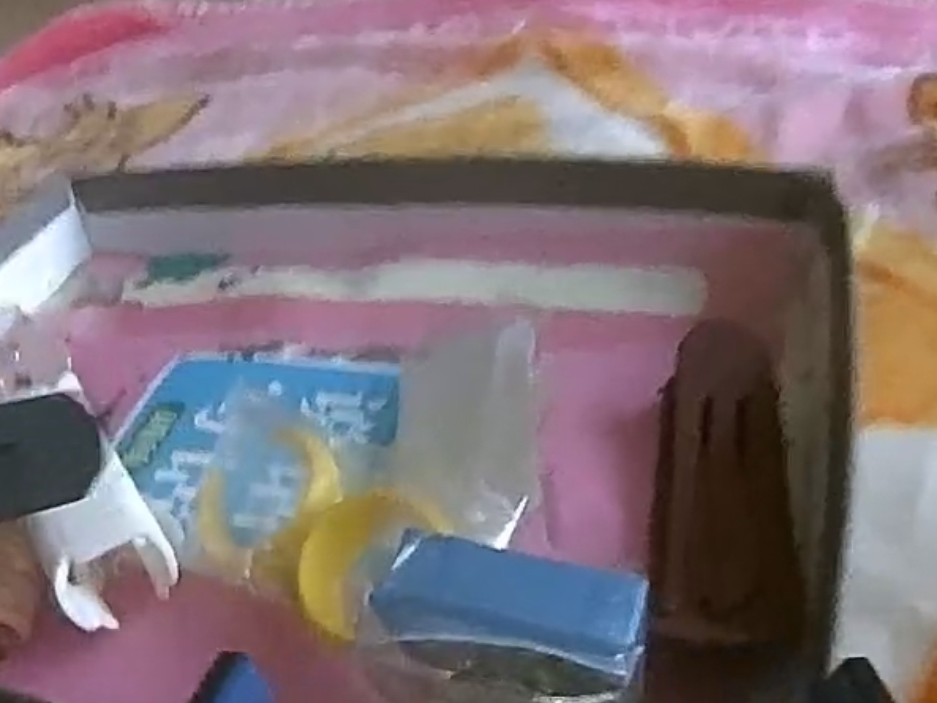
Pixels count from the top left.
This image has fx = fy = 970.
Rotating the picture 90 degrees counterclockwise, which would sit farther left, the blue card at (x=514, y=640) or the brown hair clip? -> The brown hair clip
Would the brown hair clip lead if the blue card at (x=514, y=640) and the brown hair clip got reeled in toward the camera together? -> No
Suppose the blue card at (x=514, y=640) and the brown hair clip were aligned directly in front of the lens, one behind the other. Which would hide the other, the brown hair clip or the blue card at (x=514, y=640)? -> The blue card
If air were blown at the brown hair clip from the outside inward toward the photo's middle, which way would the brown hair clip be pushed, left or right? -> Left
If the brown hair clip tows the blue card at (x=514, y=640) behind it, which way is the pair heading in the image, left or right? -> Right
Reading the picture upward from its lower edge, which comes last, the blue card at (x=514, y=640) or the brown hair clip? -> The brown hair clip
